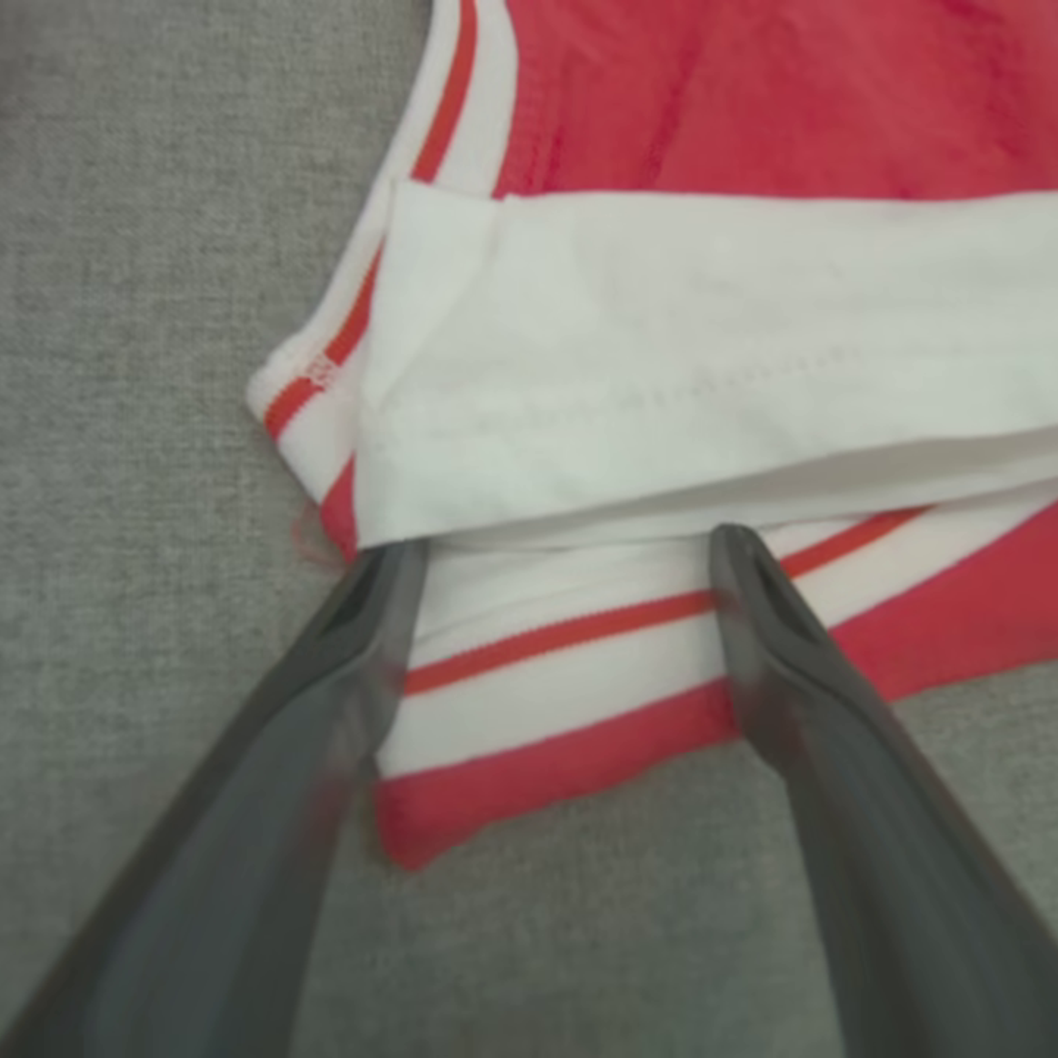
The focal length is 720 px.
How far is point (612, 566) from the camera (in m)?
0.104
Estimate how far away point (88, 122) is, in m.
0.111
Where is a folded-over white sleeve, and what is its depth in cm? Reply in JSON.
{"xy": [672, 362], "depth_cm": 9.8}
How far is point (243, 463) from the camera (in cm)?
9.8
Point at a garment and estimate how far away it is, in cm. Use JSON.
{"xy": [920, 100], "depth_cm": 14.6}
